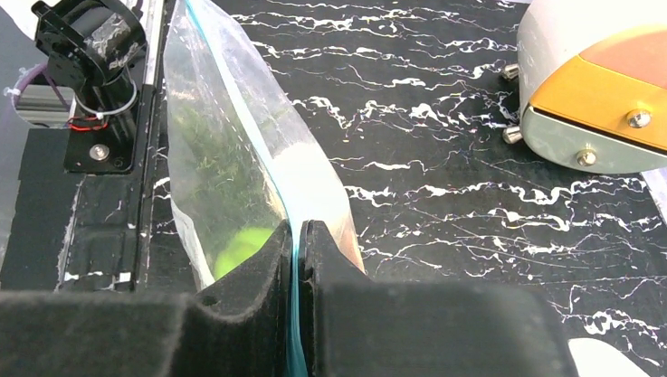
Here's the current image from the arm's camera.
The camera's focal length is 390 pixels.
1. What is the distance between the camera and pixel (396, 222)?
approx. 480 mm
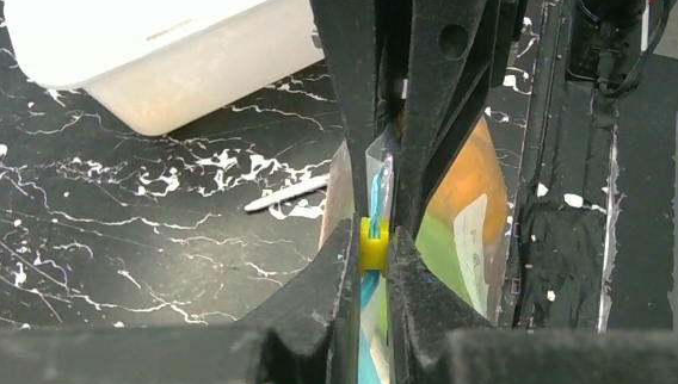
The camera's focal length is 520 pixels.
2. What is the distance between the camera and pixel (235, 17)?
approx. 389 mm
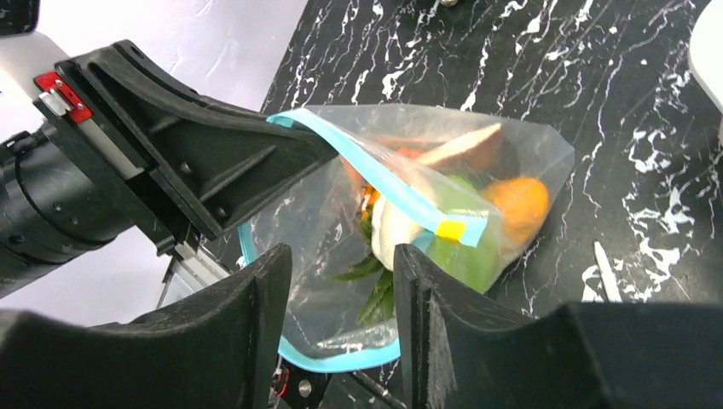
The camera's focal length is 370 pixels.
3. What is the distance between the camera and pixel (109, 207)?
approx. 176 mm
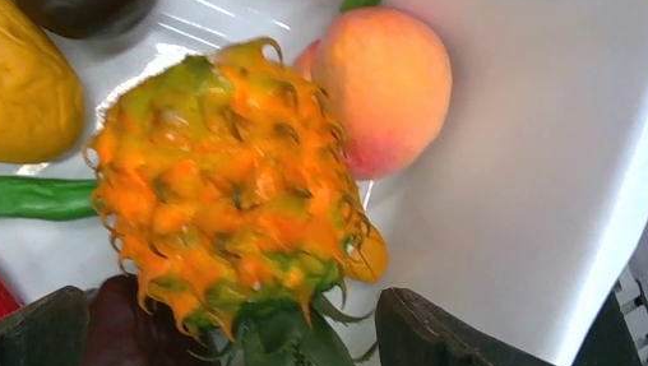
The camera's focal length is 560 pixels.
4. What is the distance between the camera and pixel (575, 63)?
approx. 214 mm
